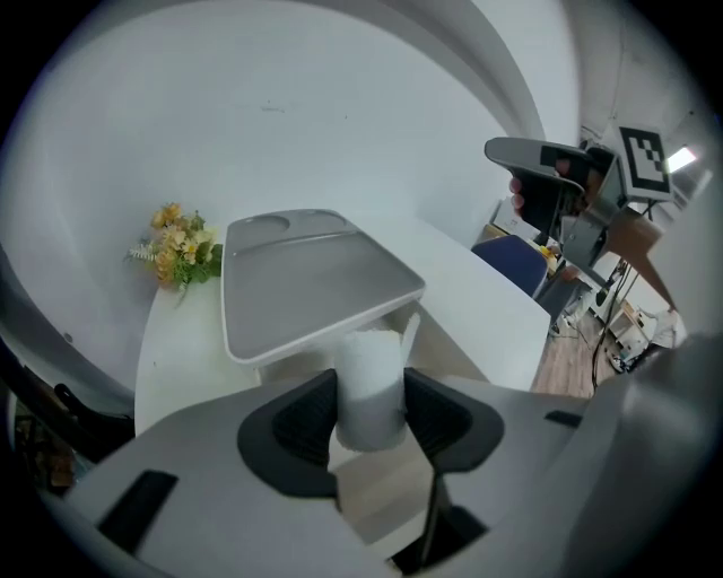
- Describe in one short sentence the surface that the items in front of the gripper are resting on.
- They are resting on a smooth white tabletop.
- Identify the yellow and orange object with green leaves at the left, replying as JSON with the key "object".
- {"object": "bunch of flowers"}
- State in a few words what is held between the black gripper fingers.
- a white cylindrical object
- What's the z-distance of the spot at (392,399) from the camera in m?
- About 0.082m.
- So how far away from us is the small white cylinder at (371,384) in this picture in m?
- About 0.081m.
